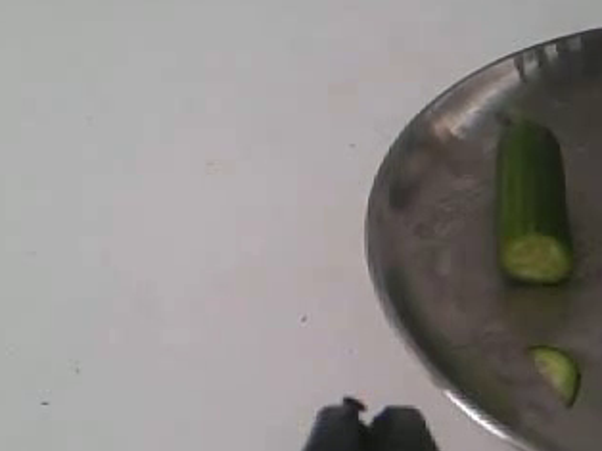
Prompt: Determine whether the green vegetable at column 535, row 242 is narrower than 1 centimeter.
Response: no

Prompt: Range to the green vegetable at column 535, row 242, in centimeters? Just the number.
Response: 32.1

